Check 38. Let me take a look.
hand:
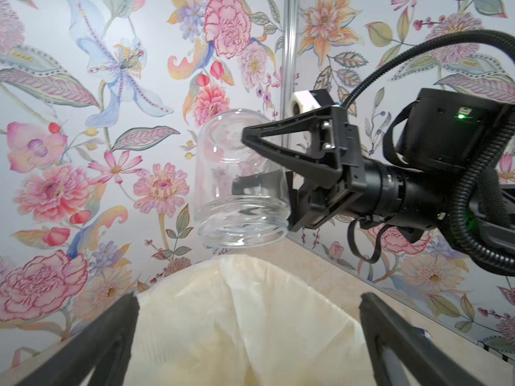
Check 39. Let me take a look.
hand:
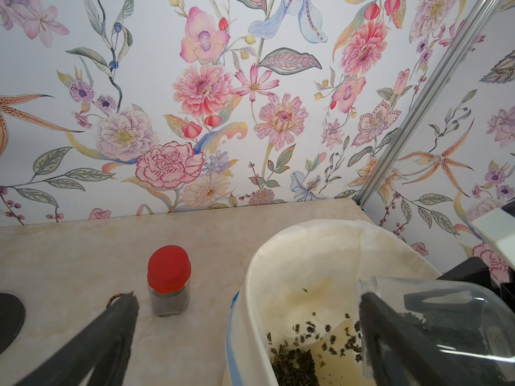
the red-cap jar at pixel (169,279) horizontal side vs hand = left
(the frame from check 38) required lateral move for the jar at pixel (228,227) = left
